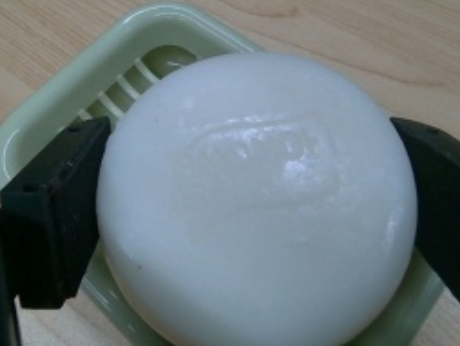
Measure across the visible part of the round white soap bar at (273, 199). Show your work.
Real size ≈ 6.1 cm
Edges: (98, 199), (415, 199)
Apparent size = 415 − 98 = 317 px
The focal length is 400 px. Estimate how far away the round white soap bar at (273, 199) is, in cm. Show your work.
Distance = focal length × real size / apparent size = 400 × 6.1 / 317 = 7.7 cm
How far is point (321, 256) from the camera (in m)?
0.067
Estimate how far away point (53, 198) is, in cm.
6.7
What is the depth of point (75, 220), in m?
0.074
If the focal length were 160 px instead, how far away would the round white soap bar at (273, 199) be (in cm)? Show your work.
Distance = focal length × real size / apparent size = 160 × 6.1 / 317 = 3.1 cm
